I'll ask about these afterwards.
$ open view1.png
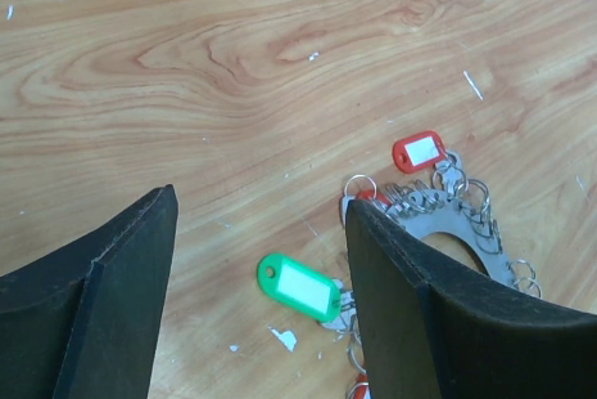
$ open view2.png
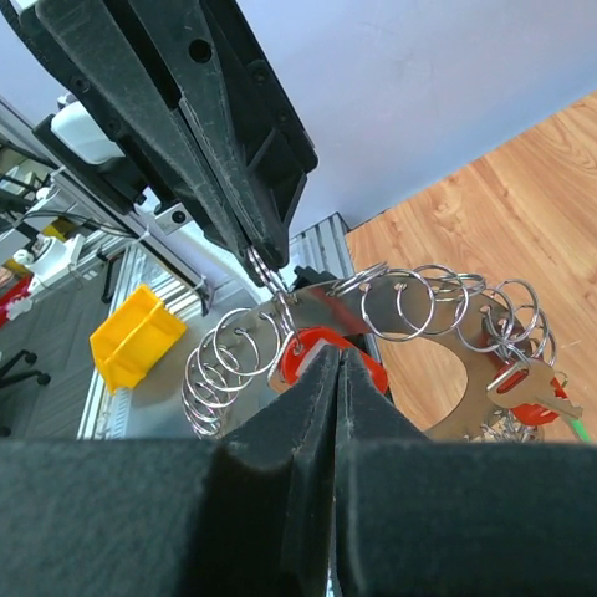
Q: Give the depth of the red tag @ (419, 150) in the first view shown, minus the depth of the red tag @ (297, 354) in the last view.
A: 16.4 centimetres
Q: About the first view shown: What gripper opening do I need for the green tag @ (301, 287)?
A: 2.1 centimetres
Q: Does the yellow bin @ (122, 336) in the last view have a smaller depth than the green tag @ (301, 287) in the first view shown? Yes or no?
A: No
